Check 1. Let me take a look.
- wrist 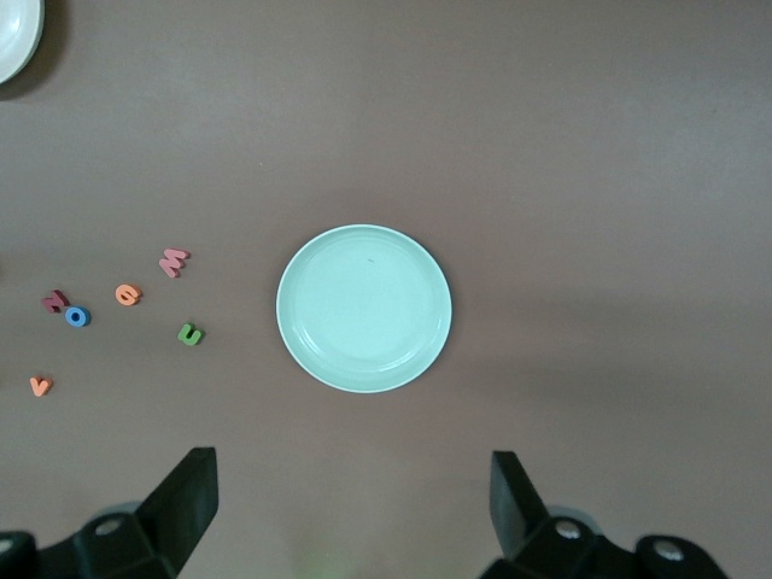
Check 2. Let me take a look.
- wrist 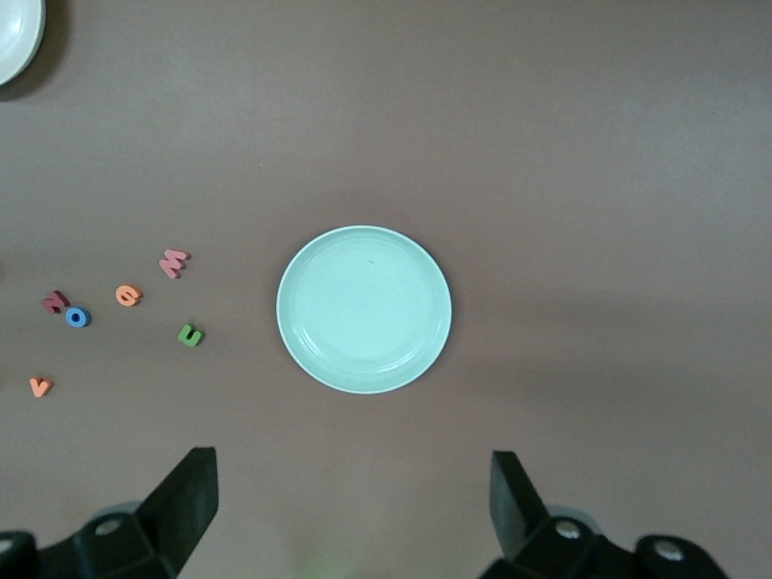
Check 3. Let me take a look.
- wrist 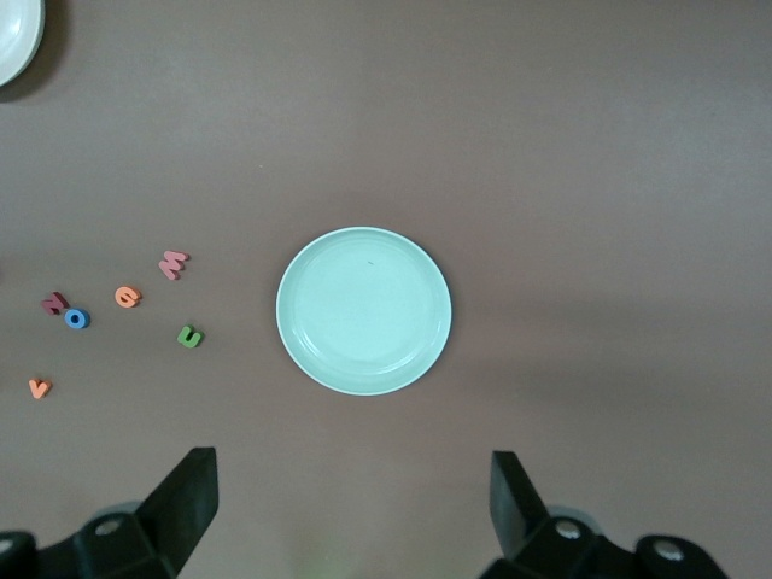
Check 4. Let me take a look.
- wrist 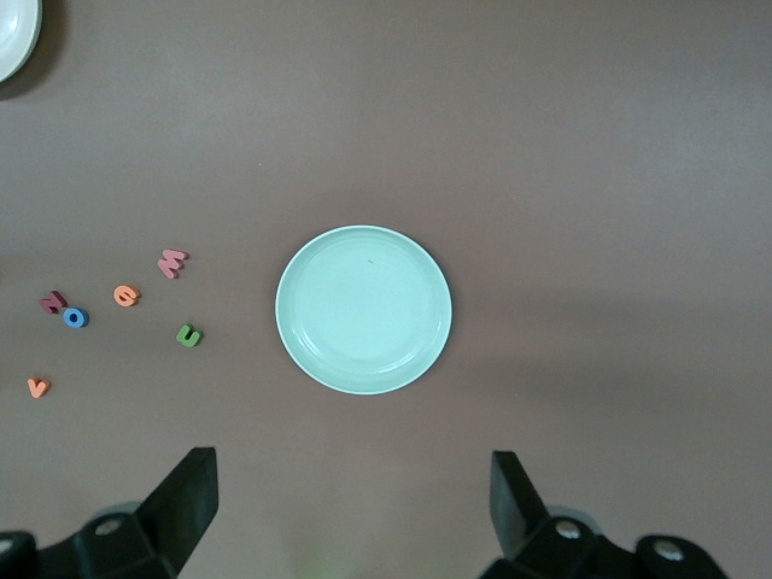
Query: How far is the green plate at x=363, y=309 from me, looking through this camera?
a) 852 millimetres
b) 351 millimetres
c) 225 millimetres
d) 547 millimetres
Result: d
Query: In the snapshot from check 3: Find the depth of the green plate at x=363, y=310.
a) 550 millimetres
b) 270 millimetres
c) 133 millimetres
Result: a
